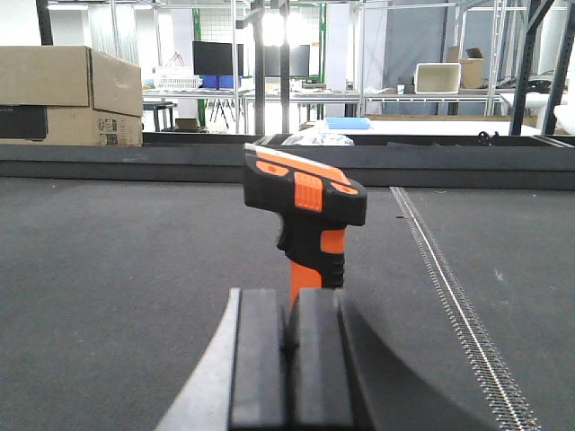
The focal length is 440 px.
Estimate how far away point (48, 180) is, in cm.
101.9
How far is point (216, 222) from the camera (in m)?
0.742
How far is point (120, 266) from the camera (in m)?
0.580
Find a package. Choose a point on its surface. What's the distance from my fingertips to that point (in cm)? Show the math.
Where the fingertips would meet: pixel (287, 312), depth ≈ 12.0 cm
Package: pixel (65, 94), depth ≈ 100.0 cm
Forward = object depth - fingertip depth = 100.0 - 12.0 = 88.0 cm
Right of the fingertips ≈ -49.7 cm
Down from the fingertips ≈ -27.2 cm
Total distance = sqrt(forward^2 + right^2 + down^2) = sqrt(88.0^2 + (-49.7)^2 + (-27.2)^2) = 104.7 cm
